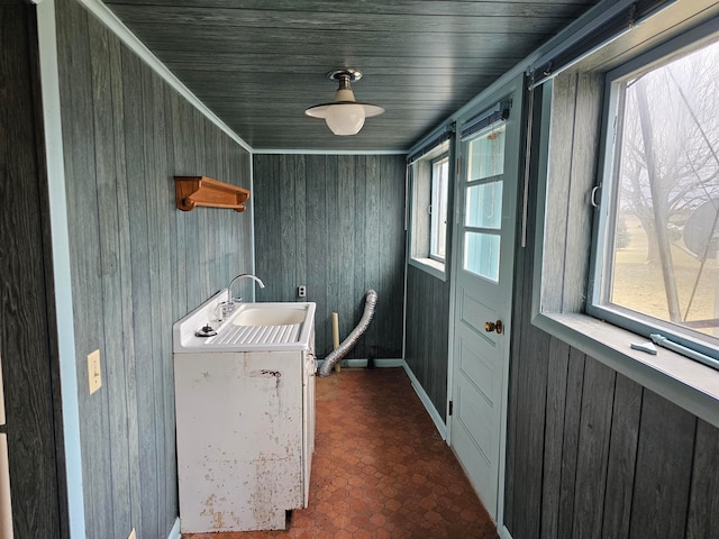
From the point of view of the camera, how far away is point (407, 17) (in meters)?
1.36

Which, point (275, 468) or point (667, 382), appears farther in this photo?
point (275, 468)

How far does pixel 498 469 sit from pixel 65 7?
2379 mm

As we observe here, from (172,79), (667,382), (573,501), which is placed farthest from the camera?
(172,79)

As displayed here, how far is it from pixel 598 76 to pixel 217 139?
2.23 metres

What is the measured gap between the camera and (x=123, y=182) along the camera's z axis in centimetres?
149

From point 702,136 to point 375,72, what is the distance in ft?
4.06

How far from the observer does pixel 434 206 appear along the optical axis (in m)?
3.80

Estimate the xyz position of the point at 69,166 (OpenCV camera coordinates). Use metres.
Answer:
(-0.79, -0.28, 1.16)

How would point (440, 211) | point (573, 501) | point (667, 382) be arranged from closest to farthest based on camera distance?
point (667, 382), point (573, 501), point (440, 211)

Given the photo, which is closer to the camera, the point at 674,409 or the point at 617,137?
the point at 674,409

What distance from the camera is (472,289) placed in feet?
7.87

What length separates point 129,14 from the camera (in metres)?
1.35

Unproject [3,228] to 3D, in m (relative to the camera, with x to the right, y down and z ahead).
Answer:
(-0.90, -0.10, 1.08)

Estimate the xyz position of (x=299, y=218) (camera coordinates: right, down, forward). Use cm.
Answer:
(-58, -49, 412)

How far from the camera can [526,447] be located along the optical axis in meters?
1.77

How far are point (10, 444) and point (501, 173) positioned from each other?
207 cm

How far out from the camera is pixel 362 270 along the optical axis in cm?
421

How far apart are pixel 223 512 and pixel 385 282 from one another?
2.57m

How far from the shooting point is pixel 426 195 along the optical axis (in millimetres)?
3895

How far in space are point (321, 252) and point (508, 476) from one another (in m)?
2.70

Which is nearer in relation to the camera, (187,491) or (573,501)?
(573,501)

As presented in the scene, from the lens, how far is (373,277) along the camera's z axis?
4.22 meters
